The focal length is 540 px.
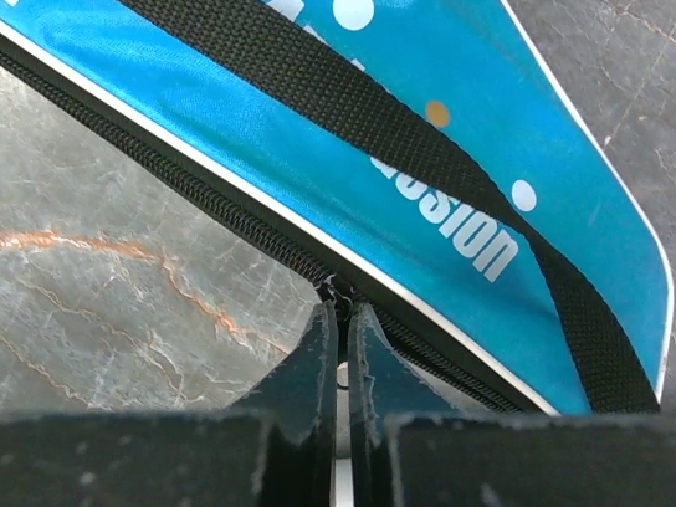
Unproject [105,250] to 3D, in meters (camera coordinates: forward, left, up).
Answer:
(0.231, 0.099, 0.001)

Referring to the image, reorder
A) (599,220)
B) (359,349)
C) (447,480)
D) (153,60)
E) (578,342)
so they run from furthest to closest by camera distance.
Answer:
(599,220) → (578,342) → (153,60) → (359,349) → (447,480)

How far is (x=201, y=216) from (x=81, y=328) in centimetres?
7.6

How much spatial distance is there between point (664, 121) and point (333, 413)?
218mm

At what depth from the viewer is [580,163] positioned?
18.8 centimetres

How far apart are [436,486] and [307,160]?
4.77 inches

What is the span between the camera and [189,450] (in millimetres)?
33

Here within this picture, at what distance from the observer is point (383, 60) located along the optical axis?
15.4 centimetres

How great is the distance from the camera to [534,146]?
0.18 meters

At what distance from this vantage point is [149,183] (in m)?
0.22

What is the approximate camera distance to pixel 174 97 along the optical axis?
143mm

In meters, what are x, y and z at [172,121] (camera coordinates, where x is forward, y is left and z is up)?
(0.144, 0.044, 0.035)

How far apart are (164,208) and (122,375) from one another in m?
0.08

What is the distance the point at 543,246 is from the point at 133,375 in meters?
0.19

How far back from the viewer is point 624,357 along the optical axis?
168 mm

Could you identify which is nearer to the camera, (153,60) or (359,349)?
(359,349)

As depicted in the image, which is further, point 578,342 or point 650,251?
point 650,251

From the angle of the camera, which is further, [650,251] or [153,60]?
[650,251]

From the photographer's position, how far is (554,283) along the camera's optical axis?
163 millimetres

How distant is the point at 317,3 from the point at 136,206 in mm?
122

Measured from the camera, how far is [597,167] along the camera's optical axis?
7.59 inches

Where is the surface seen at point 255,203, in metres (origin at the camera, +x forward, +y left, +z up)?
(0.146, 0.022, 0.014)

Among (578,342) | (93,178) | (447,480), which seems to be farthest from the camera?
(93,178)
